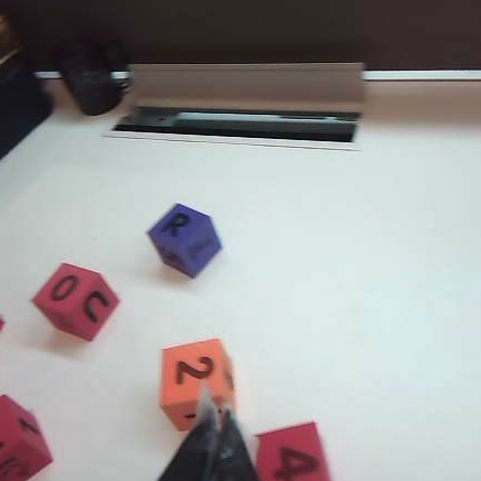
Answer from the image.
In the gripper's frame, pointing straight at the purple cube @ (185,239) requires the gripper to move down.
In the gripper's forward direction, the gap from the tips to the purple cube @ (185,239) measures 36.0 cm.
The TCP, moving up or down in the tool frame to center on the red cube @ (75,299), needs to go 22.8 cm down.
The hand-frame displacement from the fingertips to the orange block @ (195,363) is 5.2 cm left, 22.7 cm down and 22.7 cm forward.
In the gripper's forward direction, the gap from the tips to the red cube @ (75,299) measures 30.7 cm.
